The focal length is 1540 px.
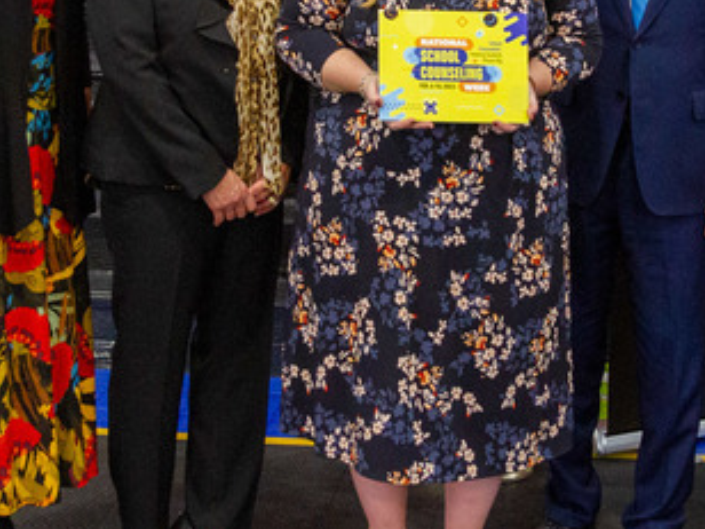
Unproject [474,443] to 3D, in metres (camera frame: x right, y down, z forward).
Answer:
(0.23, 0.33, 2.91)

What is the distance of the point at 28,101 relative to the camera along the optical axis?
9.50 ft

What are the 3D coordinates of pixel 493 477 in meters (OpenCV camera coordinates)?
(0.27, 0.41, 2.99)

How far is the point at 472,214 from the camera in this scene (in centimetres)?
281

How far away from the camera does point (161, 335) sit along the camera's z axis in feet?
9.88

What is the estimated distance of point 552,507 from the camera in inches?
133

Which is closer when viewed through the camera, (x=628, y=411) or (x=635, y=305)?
(x=635, y=305)

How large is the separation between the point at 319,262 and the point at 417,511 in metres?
0.96

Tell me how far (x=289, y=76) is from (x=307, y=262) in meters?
0.39

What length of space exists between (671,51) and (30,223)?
4.19ft

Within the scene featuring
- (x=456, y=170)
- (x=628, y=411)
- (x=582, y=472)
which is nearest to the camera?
(x=456, y=170)

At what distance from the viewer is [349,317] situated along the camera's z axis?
2.89 m

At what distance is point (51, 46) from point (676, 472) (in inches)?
60.1

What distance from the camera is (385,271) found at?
2.84 metres

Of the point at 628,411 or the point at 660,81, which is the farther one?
the point at 628,411

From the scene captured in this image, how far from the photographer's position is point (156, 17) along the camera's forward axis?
284 centimetres

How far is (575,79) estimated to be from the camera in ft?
9.33

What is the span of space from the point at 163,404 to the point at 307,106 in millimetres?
658

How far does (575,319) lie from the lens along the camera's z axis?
321 cm

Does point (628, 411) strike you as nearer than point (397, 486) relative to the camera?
No

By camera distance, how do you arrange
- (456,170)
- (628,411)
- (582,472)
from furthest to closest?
(628,411) → (582,472) → (456,170)

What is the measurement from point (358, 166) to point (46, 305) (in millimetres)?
675

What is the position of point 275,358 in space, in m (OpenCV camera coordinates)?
(-0.26, 0.31, 5.25)
